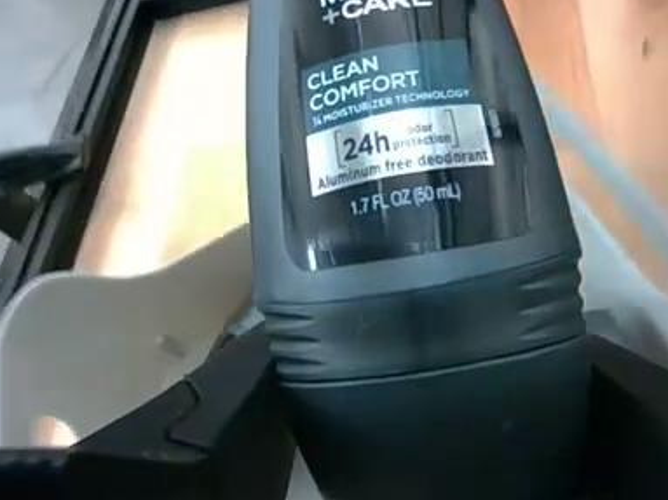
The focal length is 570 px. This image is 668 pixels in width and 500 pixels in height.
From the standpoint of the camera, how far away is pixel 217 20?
1.221 feet

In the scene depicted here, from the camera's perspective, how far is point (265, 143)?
0.258 feet

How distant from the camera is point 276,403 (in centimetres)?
8.2

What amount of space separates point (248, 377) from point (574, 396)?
44 millimetres

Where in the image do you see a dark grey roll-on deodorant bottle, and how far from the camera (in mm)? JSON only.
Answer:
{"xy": [398, 143], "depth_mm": 70}

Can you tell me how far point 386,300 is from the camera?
69 mm

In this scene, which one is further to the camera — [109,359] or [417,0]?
[109,359]

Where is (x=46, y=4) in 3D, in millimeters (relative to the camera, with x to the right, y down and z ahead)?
(-1109, -951, 2209)

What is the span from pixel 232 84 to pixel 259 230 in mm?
280

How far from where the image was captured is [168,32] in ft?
1.259

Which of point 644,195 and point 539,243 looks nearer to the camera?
point 539,243

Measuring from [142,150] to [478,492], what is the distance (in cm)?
31.0

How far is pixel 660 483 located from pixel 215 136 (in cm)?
29.4

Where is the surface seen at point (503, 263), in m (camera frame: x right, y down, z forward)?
(0.021, 0.002, 0.069)

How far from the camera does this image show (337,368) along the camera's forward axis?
2.83 inches

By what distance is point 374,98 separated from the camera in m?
0.072

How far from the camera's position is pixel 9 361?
0.189 meters

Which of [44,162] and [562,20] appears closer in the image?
[562,20]
